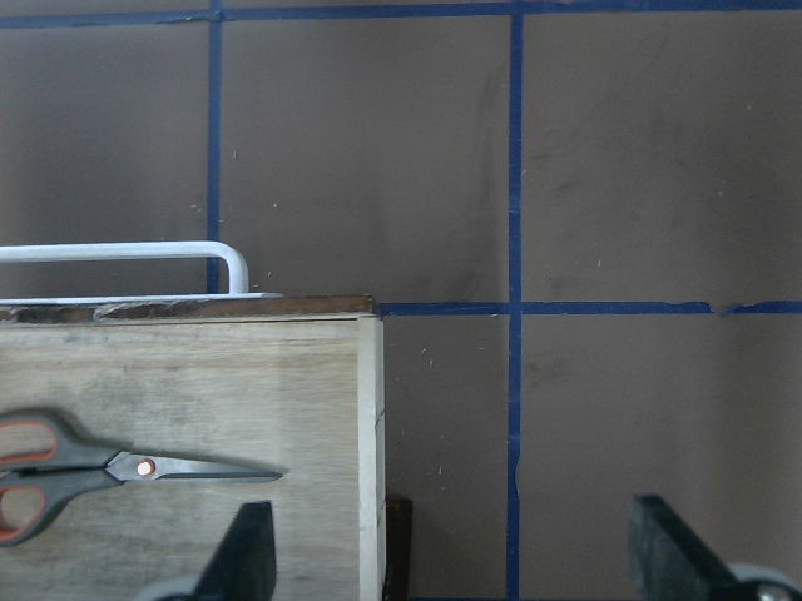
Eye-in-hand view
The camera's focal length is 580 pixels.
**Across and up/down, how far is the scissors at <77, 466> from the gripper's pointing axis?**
It's 8.2 inches to the left and 2.3 inches down.

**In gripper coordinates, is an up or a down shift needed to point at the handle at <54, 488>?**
In the gripper's frame, the vertical direction toward the handle at <54, 488> is down.

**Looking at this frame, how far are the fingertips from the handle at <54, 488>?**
The handle at <54, 488> is 11.3 inches away.

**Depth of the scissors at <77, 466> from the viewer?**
13.6 inches from the camera.

